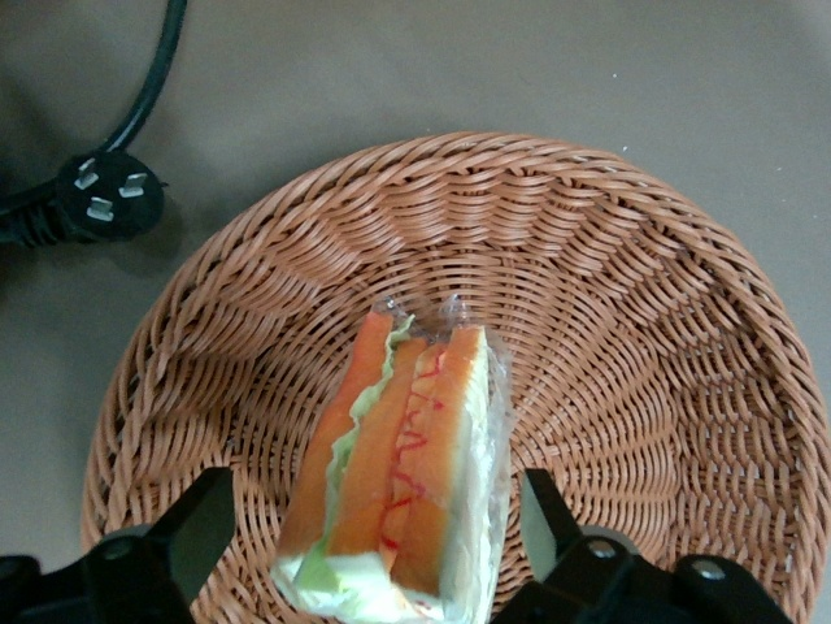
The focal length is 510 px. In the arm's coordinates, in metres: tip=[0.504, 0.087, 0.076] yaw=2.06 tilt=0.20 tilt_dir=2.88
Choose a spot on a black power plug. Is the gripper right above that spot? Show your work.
Black power plug: pixel (108, 195)
Where the gripper would land: (381, 480)
Gap right in the image ~ -0.104 m
Gap up in the image ~ 0.103 m
Image right, in the arm's axes = (cos(yaw), sin(yaw)) = (cos(2.06), sin(2.06)) = (-0.470, 0.883)
Image up, in the arm's axes = (-sin(yaw), cos(yaw)) = (-0.883, -0.470)
Move = gap right * image right + gap up * image up = -0.104 * (-0.470, 0.883) + 0.103 * (-0.883, -0.470) = (-0.042, -0.140) m
Goal = tip + move = (0.504, 0.087) + (-0.042, -0.140) = (0.462, -0.053) m
Distance to move = sqrt((-0.042)**2 + (-0.140)**2) = 0.146 m
Lined up (within 0.02 m)? 0.146 >= 0.02, so no
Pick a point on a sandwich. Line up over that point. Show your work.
Sandwich: pixel (396, 488)
Where the gripper would land: (381, 480)
Gap right in the image ~ 0.002 m
Gap up in the image ~ 0.010 m
Image right, in the arm's axes = (cos(yaw), sin(yaw)) = (cos(2.06), sin(2.06)) = (-0.470, 0.883)
Image up, in the arm's axes = (-sin(yaw), cos(yaw)) = (-0.883, -0.470)
Move = gap right * image right + gap up * image up = 0.002 * (-0.470, 0.883) + 0.010 * (-0.883, -0.470) = (-0.010, -0.003) m
Goal = tip + move = (0.504, 0.087) + (-0.010, -0.003) = (0.494, 0.084) m
Distance to move = sqrt((-0.010)**2 + (-0.003)**2) = 0.010 m
Lined up before the move (within 0.02 m)? 0.010 < 0.02, so yes
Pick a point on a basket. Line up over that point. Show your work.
Basket: pixel (623, 326)
Where the gripper would land: (381, 480)
Gap right in the image ~ 0.121 m
Gap up in the image ~ 0.046 m
Image right, in the arm's axes = (cos(yaw), sin(yaw)) = (cos(2.06), sin(2.06)) = (-0.470, 0.883)
Image up, in the arm's axes = (-sin(yaw), cos(yaw)) = (-0.883, -0.470)
Move = gap right * image right + gap up * image up = 0.121 * (-0.470, 0.883) + 0.046 * (-0.883, -0.470) = (-0.097, 0.085) m
Goal = tip + move = (0.504, 0.087) + (-0.097, 0.085) = (0.407, 0.172) m
Distance to move = sqrt((-0.097)**2 + 0.085**2) = 0.129 m
Lined up before the move (within 0.02 m)? 0.129 >= 0.02, so no
